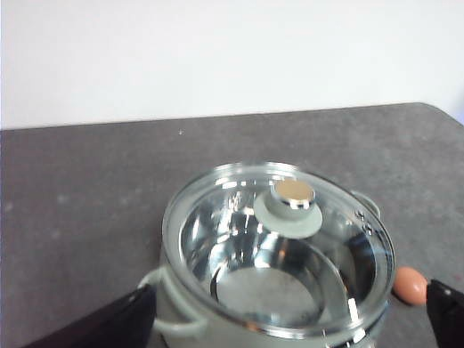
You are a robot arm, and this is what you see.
Question: Which direction, left or right, aligns the end effector with the pot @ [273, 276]?
A: right
B: left
Answer: B

Question: Which direction, left or right, aligns the end effector with the lid?
A: left
B: right
Answer: A

Question: how far forward along the gripper's axis is the pot relative to the finger tips
A: 183mm
B: 344mm
Answer: B

Question: Quick check: fingertips to the lid, along the approach axis, how far?
A: 735mm
B: 162mm
C: 345mm
D: 76mm
Answer: C

